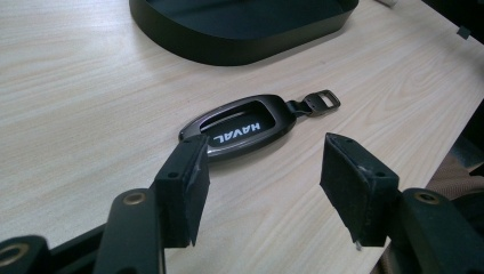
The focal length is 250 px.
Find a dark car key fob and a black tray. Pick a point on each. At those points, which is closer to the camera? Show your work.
Dark car key fob: pixel (244, 125), depth ≈ 17.6 cm
Black tray: pixel (274, 24), depth ≈ 27.8 cm
Comparison: 17.6 < 27.8
Closer to the camera: dark car key fob
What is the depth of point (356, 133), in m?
0.223
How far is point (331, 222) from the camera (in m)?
0.168
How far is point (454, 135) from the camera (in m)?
0.267
